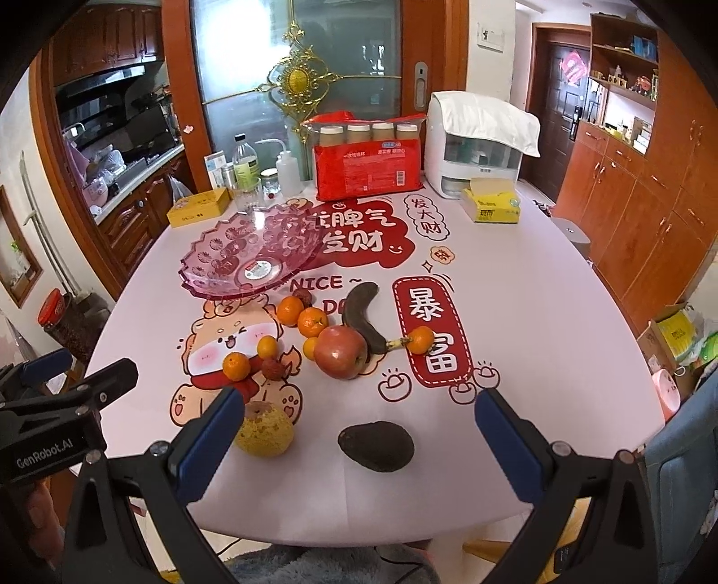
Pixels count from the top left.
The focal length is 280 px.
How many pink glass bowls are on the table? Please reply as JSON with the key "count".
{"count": 1}
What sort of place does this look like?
It looks like a room in a home, with a kitchen visible through a doorway on the left.
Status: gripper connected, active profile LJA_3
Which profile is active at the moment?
The active profile is LJA_3.
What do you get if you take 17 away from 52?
Taking 17 away from 52 leaves 35.
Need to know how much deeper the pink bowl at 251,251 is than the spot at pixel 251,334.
About 5.1 inches
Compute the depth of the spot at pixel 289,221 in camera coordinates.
About 20.8 inches
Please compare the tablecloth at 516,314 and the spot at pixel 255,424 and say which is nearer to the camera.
The spot at pixel 255,424
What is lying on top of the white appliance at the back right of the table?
A white cloth is draped over the top of it.
